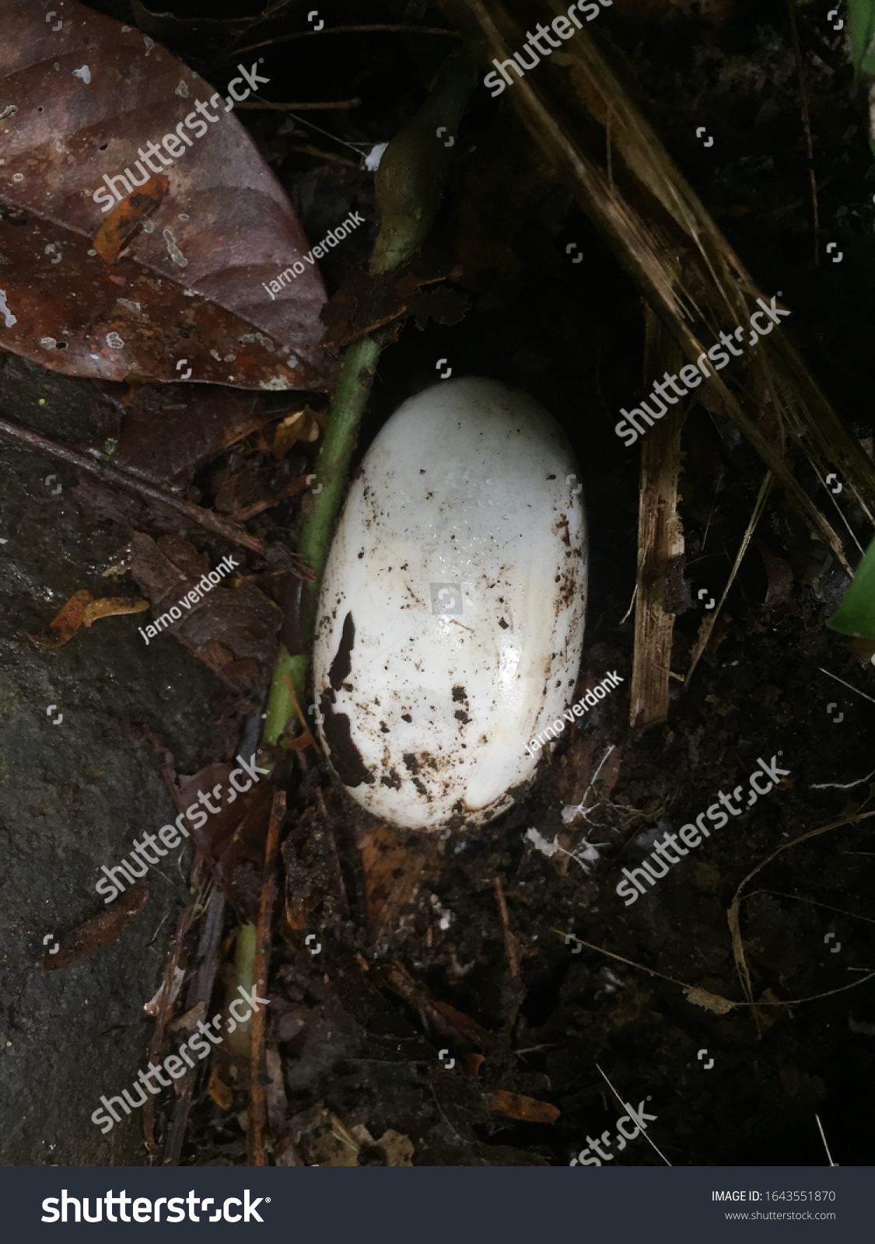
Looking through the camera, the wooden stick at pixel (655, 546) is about thirteen centimetres away.
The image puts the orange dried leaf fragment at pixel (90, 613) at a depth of thirteen centimetres.
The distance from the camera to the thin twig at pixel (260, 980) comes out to thirteen centimetres.
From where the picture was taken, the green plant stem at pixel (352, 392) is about thirteen centimetres away.
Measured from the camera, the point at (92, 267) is twelve centimetres away.
